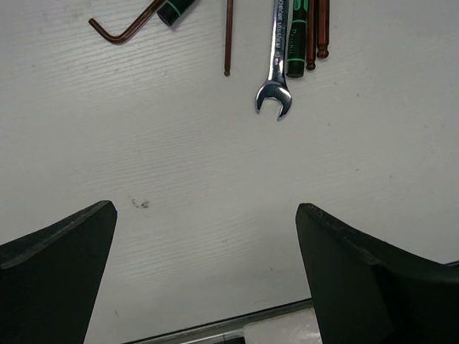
Q1. At what distance from the camera does the wrench appear (m)?
A1. The wrench sits 0.312 m from the camera.

Q2. Where does the wrench sit laterally compared with the fingertips (m)?
A2. The TCP must translate sideways to align with the wrench, by 0.058 m to the right.

